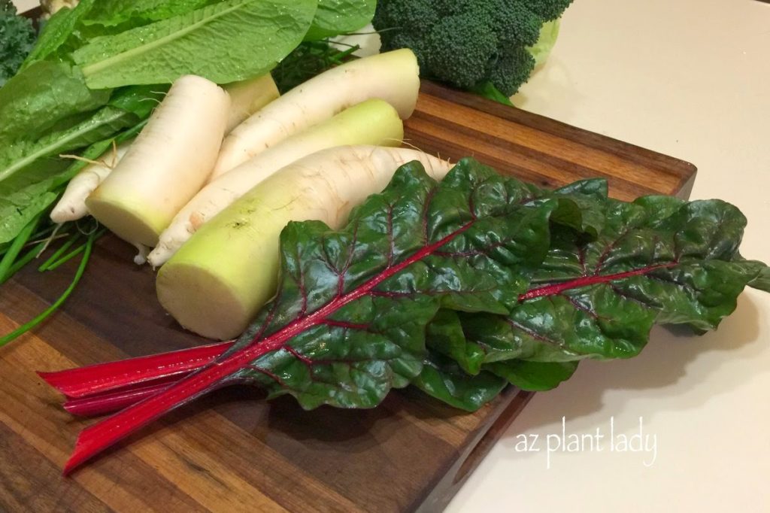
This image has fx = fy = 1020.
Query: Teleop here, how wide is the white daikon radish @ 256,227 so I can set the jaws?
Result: 2.0 inches
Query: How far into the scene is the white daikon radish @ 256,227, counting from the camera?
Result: 22.4 inches
